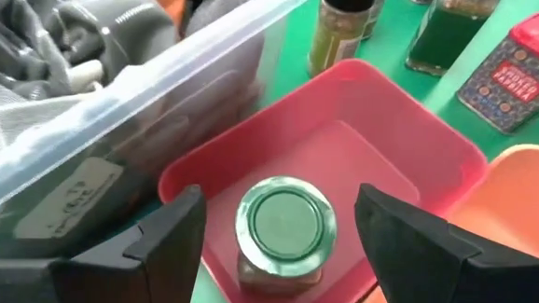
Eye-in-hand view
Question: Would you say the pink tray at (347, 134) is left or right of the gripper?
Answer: right

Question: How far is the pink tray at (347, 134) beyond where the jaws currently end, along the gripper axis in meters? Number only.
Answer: 0.174

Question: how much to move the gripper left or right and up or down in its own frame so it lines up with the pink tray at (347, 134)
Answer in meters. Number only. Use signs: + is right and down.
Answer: (0.079, 0.029)

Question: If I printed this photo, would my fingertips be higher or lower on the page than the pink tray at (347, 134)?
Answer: lower

